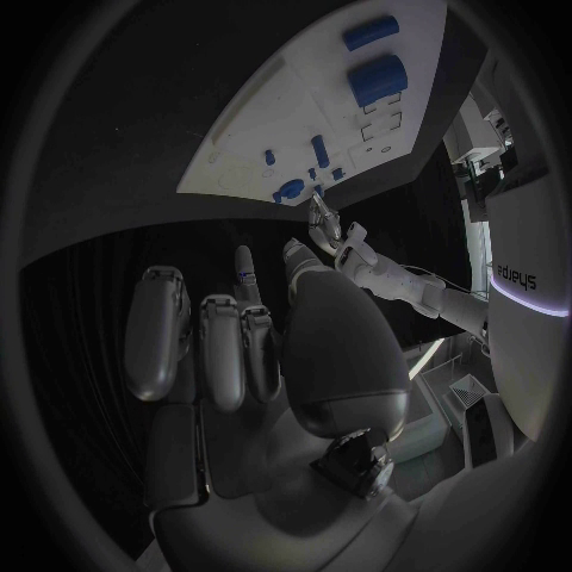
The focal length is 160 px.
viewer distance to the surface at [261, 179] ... 289 millimeters.
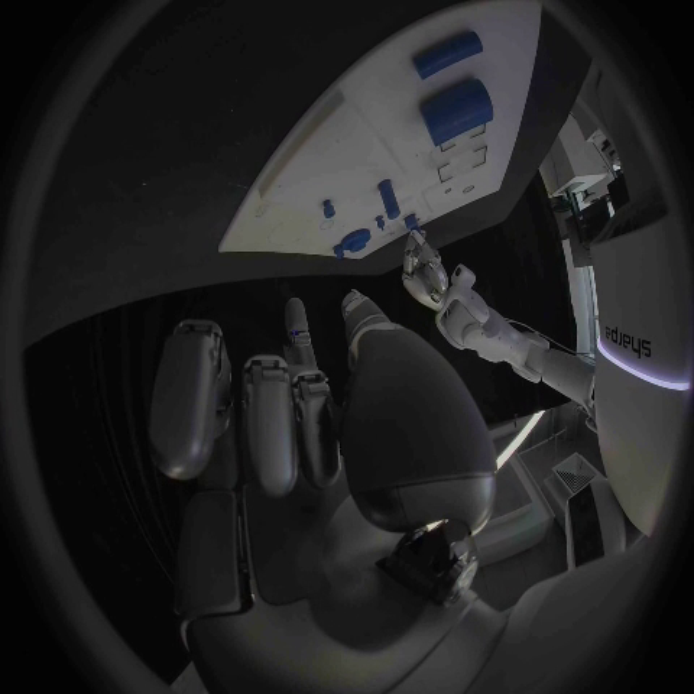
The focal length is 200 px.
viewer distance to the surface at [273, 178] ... 145 millimeters.
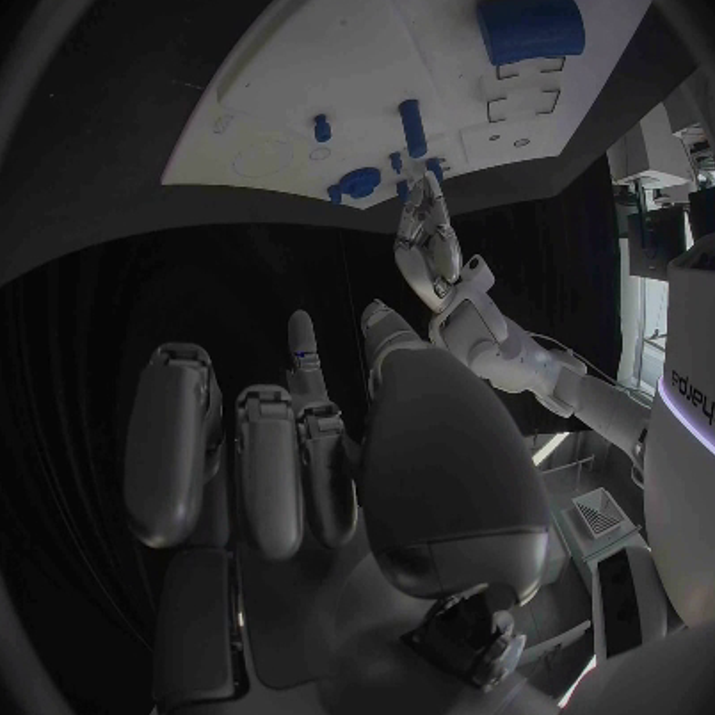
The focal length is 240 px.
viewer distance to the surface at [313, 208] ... 409 millimeters.
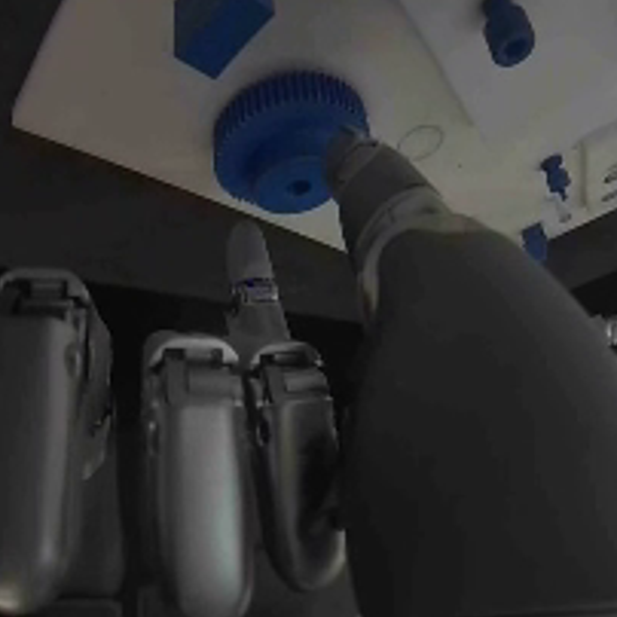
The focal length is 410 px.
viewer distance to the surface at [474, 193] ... 234 millimeters.
